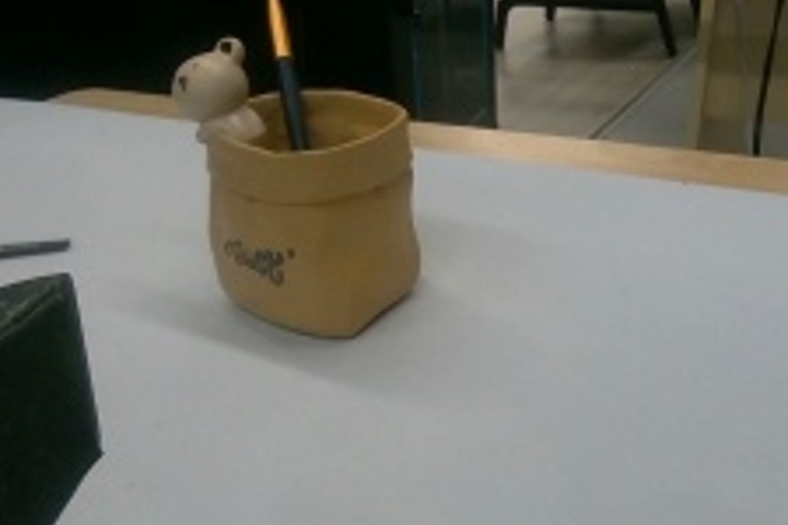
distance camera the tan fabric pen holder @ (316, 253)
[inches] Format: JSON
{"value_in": 10.9}
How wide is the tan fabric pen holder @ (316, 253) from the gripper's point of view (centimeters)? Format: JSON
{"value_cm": 7.8}
